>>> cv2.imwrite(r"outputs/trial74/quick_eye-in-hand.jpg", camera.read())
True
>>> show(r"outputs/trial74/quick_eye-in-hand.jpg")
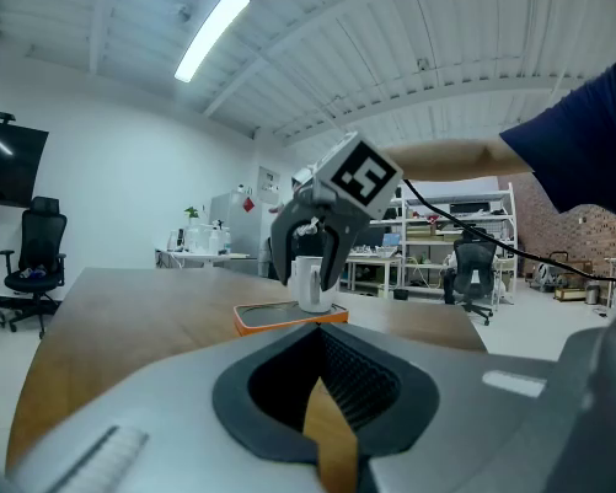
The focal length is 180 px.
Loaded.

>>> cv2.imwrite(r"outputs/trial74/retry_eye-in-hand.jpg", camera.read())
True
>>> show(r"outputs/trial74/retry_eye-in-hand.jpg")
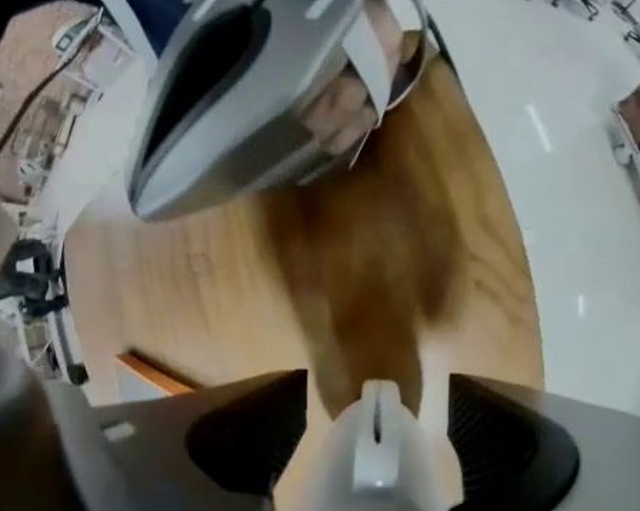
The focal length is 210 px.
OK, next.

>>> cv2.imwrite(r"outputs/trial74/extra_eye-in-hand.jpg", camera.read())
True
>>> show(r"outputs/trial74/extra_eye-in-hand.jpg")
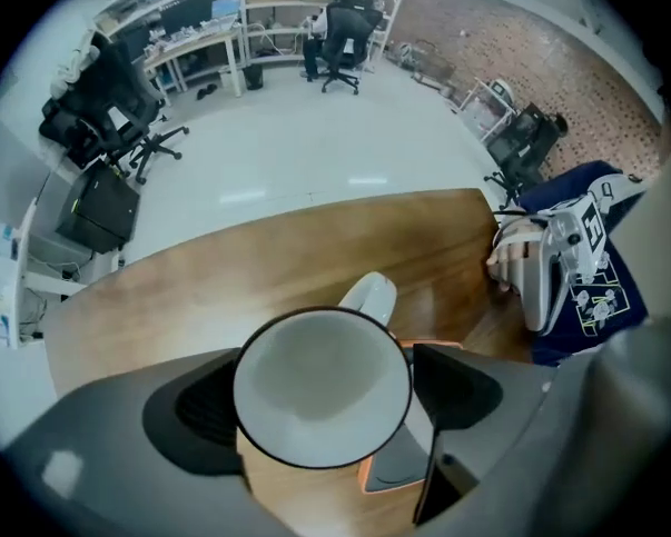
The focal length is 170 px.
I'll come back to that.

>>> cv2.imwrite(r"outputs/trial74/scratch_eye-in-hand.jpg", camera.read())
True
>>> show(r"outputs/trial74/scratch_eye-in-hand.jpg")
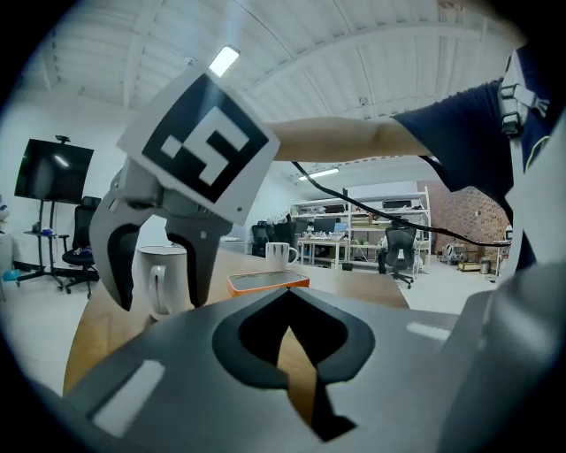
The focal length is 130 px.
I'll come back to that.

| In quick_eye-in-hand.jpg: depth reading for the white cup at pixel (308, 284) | 0.33 m |
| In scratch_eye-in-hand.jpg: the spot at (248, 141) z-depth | 0.09 m |
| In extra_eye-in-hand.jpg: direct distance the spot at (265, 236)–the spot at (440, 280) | 0.22 m |
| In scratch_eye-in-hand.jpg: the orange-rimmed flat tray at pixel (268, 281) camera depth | 0.29 m |
